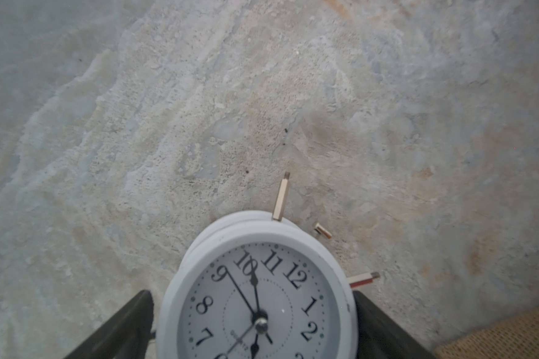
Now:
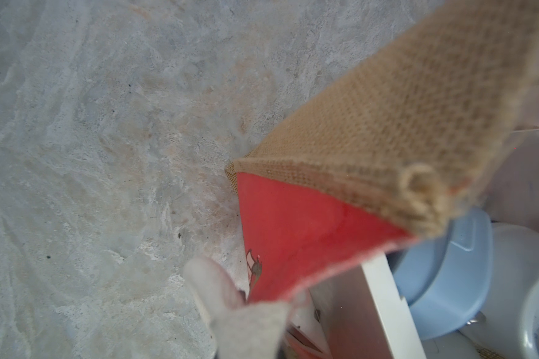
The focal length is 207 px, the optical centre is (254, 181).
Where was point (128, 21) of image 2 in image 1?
[309, 16]
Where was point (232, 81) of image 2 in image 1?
[472, 166]
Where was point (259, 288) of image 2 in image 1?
moved
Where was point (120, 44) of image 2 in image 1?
[286, 52]
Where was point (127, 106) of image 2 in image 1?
[274, 168]
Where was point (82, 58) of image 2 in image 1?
[218, 64]
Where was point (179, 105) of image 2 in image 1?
[365, 189]
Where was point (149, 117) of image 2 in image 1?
[307, 199]
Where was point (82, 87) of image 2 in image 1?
[205, 116]
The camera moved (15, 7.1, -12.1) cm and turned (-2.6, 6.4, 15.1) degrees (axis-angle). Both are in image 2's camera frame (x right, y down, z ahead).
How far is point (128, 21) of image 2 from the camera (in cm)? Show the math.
In image 1: (309, 16)
Lens distortion: small, but non-square pixels can throw off triangulation
Depth: about 25.7 cm
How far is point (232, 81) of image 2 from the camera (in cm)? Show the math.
In image 1: (472, 166)
Lens distortion: small, but non-square pixels can throw off triangulation
Depth: about 27.2 cm
